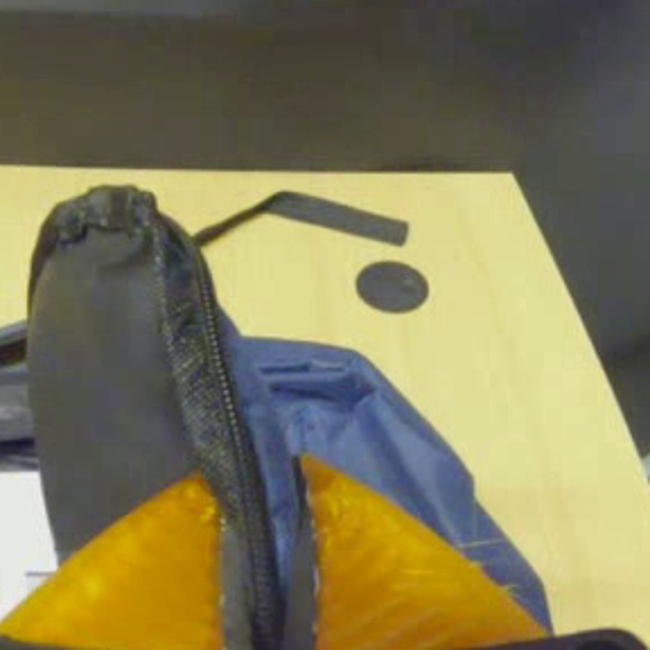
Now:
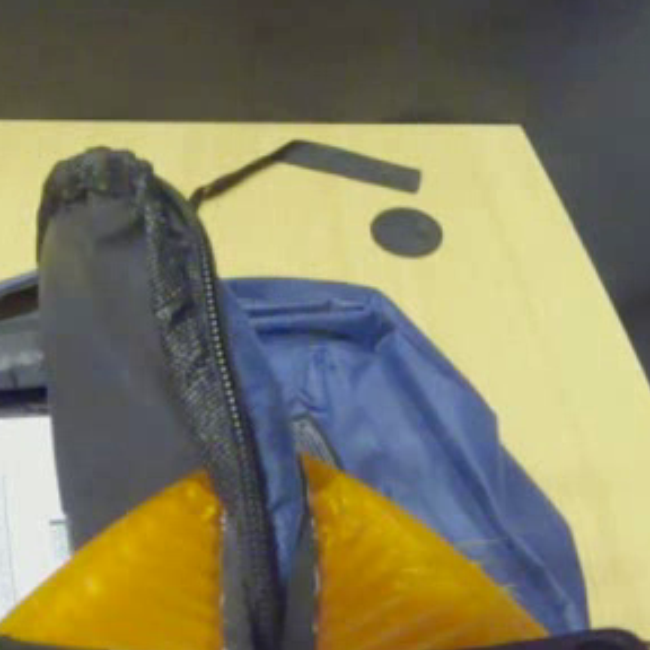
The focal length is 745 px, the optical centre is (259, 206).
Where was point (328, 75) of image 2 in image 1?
[315, 125]
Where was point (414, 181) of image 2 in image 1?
[401, 233]
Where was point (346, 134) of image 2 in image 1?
[333, 184]
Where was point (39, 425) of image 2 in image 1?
[21, 474]
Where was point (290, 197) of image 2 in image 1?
[275, 250]
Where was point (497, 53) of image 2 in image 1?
[489, 102]
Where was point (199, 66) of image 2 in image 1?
[185, 114]
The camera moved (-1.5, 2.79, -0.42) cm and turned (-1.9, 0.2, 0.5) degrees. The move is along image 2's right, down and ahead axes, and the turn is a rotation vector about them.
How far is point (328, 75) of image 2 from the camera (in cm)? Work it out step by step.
In image 1: (315, 125)
Lens distortion: too large to triangulate
Depth by eye ≈ 64.0 cm
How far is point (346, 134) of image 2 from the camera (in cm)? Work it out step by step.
In image 1: (333, 184)
Lens distortion: too large to triangulate
Depth by eye ≈ 67.7 cm
